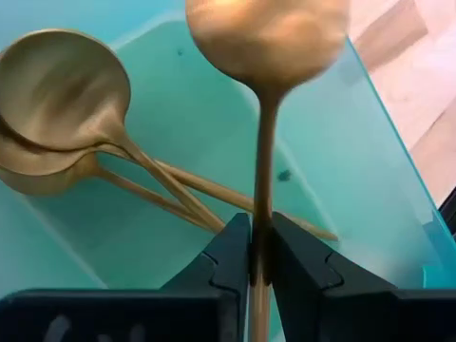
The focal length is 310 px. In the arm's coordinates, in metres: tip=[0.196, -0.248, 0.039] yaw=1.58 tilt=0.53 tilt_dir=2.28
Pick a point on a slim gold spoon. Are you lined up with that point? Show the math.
Slim gold spoon: pixel (266, 57)
Where the gripper would land: (216, 211)
Error right in the image: about -0.015 m (as if seen from straight overhead; perspective puts the point's pixel right of the landing spot)
Error up in the image: about 0.048 m
Image right, in the arm's axes = (cos(yaw), sin(yaw)) = (cos(1.58), sin(1.58)) = (-0.009, 1.000)
Image up, in the arm's axes = (-sin(yaw), cos(yaw)) = (-1.000, -0.009)
Move = error right * image right + error up * image up = -0.015 * (-0.009, 1.000) + 0.048 * (-1.000, -0.009) = (-0.048, -0.015) m
New position = tip + move = (0.196, -0.248) + (-0.048, -0.015) = (0.148, -0.263) m
Length of the move = sqrt((-0.048)^2 + (-0.015)^2) = 0.050 m
Lined up (within 0.02 m)? 0.050 >= 0.02, so no
